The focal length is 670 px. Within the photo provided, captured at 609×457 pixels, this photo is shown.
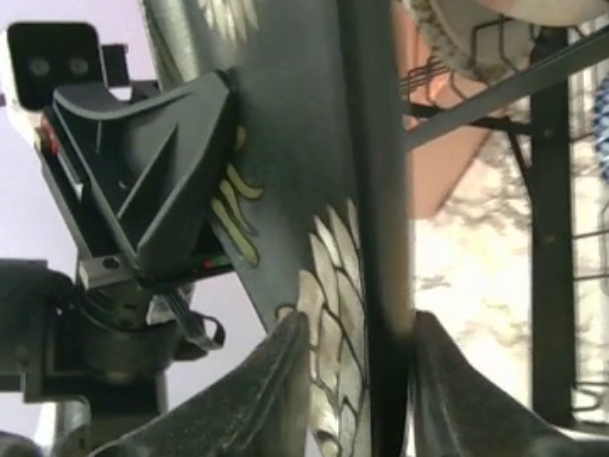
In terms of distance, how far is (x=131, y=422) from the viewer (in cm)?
35.7

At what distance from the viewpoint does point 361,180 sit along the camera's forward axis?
0.106 m

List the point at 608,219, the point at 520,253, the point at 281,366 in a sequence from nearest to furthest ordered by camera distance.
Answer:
the point at 281,366 < the point at 608,219 < the point at 520,253

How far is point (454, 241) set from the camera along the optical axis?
78.6 centimetres

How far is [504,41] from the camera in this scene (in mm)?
333

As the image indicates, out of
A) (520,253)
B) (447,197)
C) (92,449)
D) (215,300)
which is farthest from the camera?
(215,300)

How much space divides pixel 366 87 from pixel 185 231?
15.2 centimetres

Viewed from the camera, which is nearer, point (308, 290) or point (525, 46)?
point (308, 290)

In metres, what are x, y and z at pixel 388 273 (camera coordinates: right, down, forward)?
(0.014, 0.008, 0.112)

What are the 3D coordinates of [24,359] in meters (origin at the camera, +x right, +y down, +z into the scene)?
(-0.130, 0.061, 0.327)

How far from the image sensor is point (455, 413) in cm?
8.3

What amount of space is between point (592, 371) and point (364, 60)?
0.546 m

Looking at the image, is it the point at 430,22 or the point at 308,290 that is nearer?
the point at 308,290

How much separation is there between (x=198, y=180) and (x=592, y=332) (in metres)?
0.463

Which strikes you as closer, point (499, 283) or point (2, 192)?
point (499, 283)

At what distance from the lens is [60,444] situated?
36.0cm

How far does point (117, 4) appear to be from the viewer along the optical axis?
900mm

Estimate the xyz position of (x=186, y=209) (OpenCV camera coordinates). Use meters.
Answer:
(-0.039, -0.007, 0.233)

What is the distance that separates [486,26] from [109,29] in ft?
2.213

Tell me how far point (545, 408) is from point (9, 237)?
0.650m

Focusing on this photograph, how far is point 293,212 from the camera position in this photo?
0.504 feet

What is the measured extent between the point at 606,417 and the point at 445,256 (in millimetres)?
302

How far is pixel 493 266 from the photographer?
2.324ft
